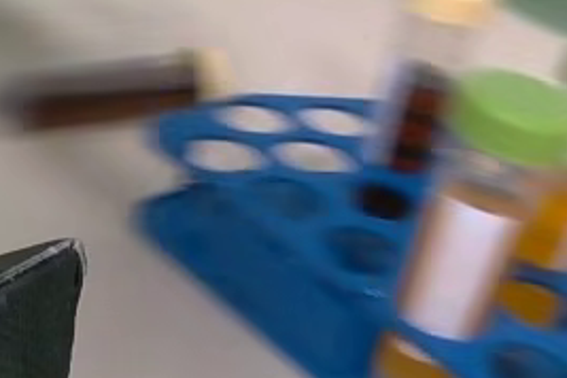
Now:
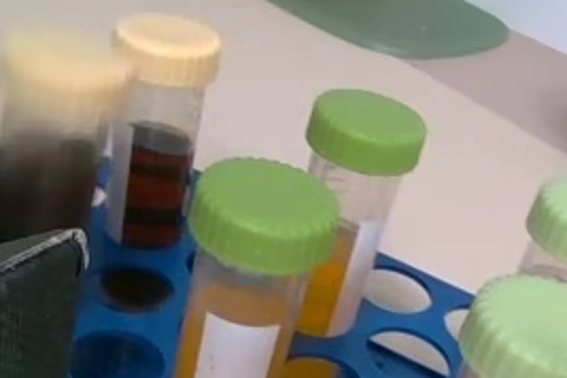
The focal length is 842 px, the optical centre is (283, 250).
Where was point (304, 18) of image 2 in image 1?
[507, 4]
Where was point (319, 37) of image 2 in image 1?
[522, 22]
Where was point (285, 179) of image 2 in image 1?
[536, 87]
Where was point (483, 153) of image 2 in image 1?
out of view
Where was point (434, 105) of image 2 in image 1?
out of view
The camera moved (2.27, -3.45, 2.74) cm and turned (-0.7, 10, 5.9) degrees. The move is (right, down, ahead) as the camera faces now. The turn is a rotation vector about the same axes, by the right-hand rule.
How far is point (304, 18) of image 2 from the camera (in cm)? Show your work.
Same point in image 1: (507, 4)
Lens distortion: small
With the camera's turn undone = (507, 4) rotated by (0.7, -10, -5.9) degrees = (330, -14)
Parallax in y = -14 - 18 = -32 px
Pixels from centre = -14 - 250 = -264 px
Depth = (focal length × move down - pixels from centre × move ahead) / parallax = (842 × (-3.45) - (-264) × 2.74) / (-32) = (-2904.9 - (-723.36)) / (-32) = -2181.54 / (-32) = 68.2 cm
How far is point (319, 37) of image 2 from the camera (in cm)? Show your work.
Same point in image 1: (522, 22)
Lens distortion: small
With the camera's turn undone = (522, 22) rotated by (0.7, -10, -5.9) degrees = (346, 3)
Parallax in y = 3 - 37 = -34 px
Pixels from centre = 3 - 250 = -247 px
Depth = (focal length × move down - pixels from centre × move ahead) / parallax = (842 × (-3.45) - (-247) × 2.74) / (-34) = (-2904.9 - (-676.78)) / (-34) = -2228.12 / (-34) = 65.5 cm
